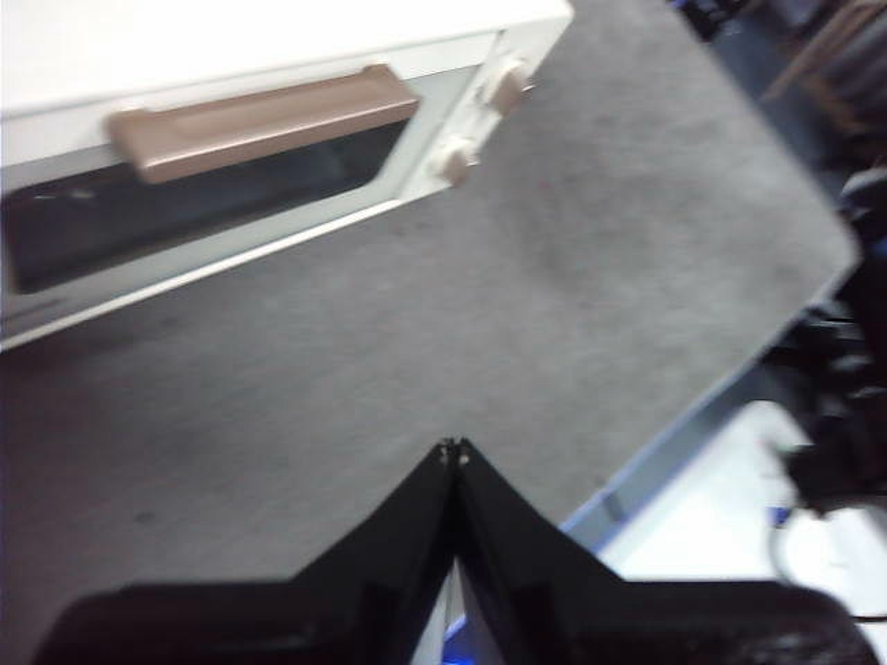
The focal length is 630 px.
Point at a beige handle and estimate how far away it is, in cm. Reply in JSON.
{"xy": [183, 142], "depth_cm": 23.4}
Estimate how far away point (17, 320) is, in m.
0.320
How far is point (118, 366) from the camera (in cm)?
37.7
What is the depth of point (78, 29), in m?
0.222
